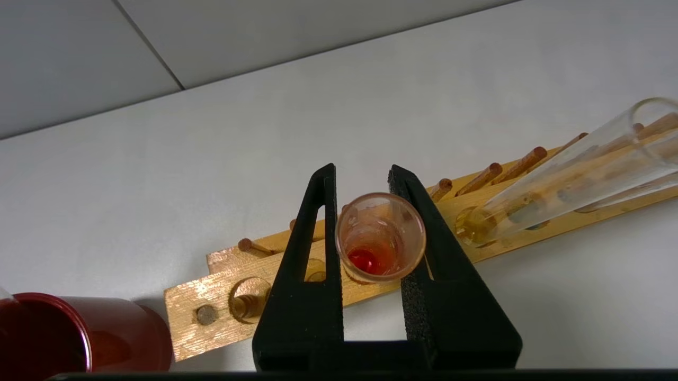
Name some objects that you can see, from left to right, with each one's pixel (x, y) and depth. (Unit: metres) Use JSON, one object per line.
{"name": "red cup", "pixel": [107, 335], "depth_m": 0.174}
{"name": "wooden test tube rack", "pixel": [216, 310], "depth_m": 0.167}

